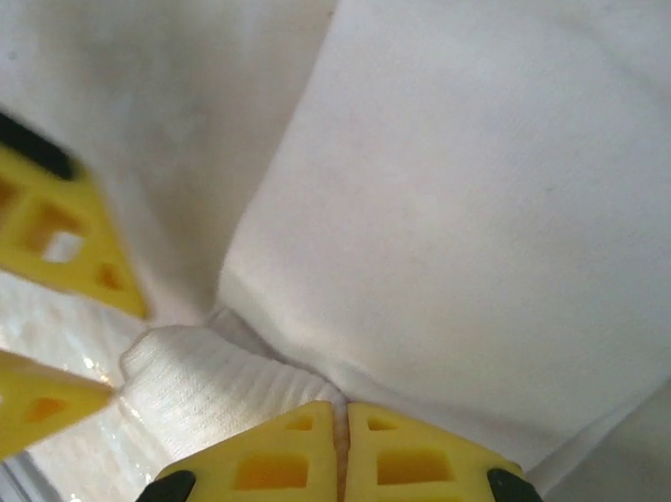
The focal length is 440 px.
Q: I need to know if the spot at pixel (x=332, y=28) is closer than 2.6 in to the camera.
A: No.
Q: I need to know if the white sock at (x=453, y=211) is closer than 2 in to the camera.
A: No.
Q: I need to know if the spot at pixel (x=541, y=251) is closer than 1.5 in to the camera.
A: No.
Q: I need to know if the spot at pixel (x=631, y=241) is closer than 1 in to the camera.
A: No.
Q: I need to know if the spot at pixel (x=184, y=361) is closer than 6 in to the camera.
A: Yes.
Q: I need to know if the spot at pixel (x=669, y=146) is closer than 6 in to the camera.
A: Yes.
